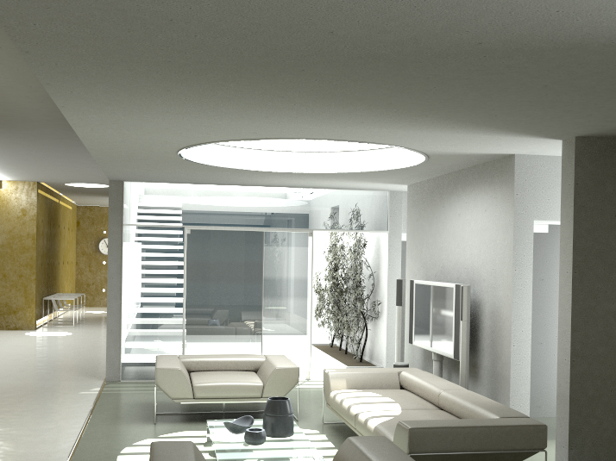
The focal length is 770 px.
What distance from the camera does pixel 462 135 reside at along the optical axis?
20.1 ft

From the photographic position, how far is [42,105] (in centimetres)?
833

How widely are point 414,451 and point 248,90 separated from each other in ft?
8.54

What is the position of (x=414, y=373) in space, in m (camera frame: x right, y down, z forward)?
(1.05, 1.41, 7.48)

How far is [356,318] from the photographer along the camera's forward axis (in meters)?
12.1

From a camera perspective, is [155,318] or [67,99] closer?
[67,99]

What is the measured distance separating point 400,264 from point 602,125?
221 inches

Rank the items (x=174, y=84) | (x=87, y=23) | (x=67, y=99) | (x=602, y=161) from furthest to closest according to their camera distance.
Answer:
(x=602, y=161) > (x=67, y=99) > (x=174, y=84) > (x=87, y=23)

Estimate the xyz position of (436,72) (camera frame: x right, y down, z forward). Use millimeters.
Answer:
(683, -840, 4126)

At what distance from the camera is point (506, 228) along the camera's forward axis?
7.21 metres

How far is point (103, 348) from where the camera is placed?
542 inches

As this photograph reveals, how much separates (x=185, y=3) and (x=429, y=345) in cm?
614

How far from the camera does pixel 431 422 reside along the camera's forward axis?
206 inches

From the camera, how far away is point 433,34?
3431 millimetres

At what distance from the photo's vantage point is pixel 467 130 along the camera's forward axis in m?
5.90

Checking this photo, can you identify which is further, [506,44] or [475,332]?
[475,332]

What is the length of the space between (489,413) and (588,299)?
1.27 meters

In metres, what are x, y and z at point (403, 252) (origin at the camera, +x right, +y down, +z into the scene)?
(1.40, 0.33, 11.21)

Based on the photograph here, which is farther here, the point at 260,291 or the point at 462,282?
the point at 260,291

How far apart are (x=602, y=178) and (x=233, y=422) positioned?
365cm

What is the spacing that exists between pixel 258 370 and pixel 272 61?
17.0ft

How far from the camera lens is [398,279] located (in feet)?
31.4

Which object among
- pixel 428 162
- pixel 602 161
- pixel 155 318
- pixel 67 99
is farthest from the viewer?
pixel 155 318
